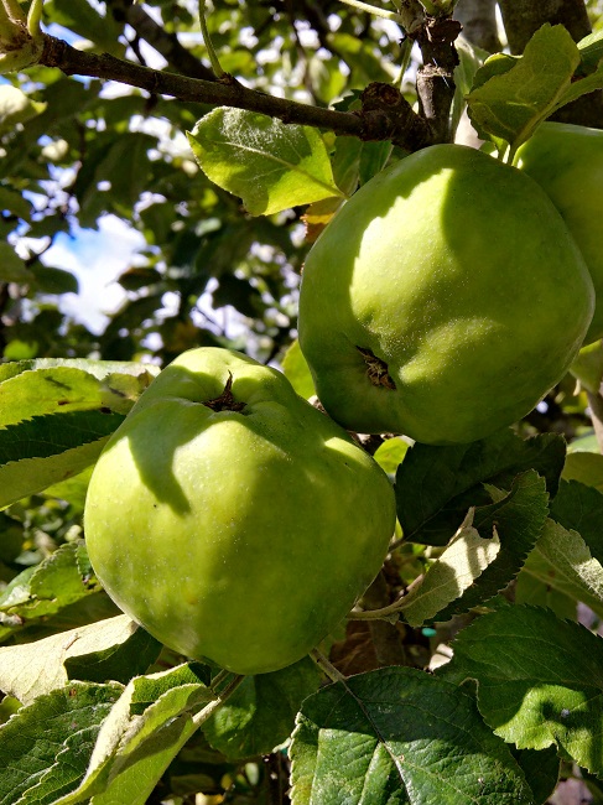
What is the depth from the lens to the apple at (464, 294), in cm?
27.3
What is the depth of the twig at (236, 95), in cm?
32.3
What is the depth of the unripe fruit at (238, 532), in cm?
26.2
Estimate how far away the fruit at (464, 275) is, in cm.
27.3
